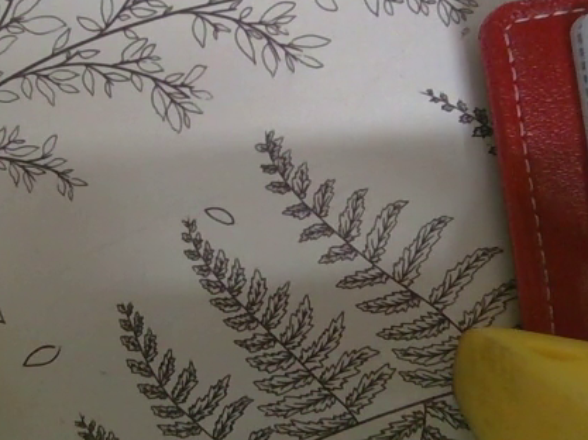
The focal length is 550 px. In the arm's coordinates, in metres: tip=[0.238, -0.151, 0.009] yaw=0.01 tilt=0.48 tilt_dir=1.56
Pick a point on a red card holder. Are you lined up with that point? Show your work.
Red card holder: at (525, 35)
Going straight down, the gripper lands at: (225, 350)
Error right in the picture ≈ 0.048 m
Error up in the picture ≈ 0.051 m
Picture right, in the arm's axes = (cos(yaw), sin(yaw)) = (cos(0.01), sin(0.01)) = (1.000, 0.010)
Picture up, in the arm's axes = (-sin(yaw), cos(yaw)) = (-0.010, 1.000)
Move = error right * picture right + error up * picture up = 0.048 * (1.000, 0.010) + 0.051 * (-0.010, 1.000) = (0.047, 0.051) m
Target = tip + move = (0.238, -0.151) + (0.047, 0.051) = (0.285, -0.100) m
Length of the move = sqrt(0.047^2 + 0.051^2) = 0.069 m
Lined up (within 0.02 m)? 0.069 >= 0.02, so no
